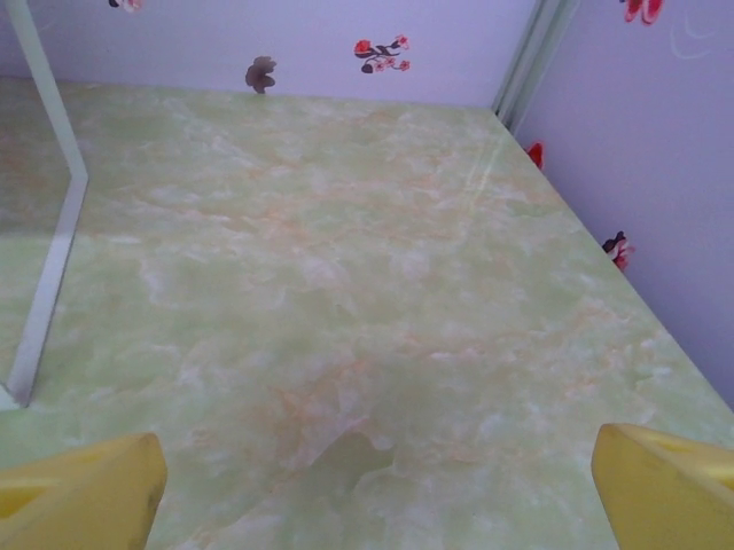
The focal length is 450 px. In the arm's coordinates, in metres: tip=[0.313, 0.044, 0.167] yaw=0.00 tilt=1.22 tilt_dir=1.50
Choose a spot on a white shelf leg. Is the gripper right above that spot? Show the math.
White shelf leg: at (16, 392)
Going straight down, the gripper lands: below the picture
Error right in the picture ≈ -0.169 m
Error up in the picture ≈ 0.084 m
Picture right, in the arm's axes = (cos(yaw), sin(yaw)) = (cos(0.00), sin(0.00)) = (1.000, 0.000)
Picture up, in the arm's axes = (-sin(yaw), cos(yaw)) = (0.000, 1.000)
Move = error right · picture right + error up · picture up = -0.169 · (1.000, 0.000) + 0.084 · (0.000, 1.000) = (-0.169, 0.084) m
Target = tip + move = (0.313, 0.044) + (-0.169, 0.084) = (0.144, 0.128) m
Distance to move = √((-0.169)² + 0.084²) = 0.189 m
Lined up (within 0.02 m)? 0.189 ≥ 0.02, so no
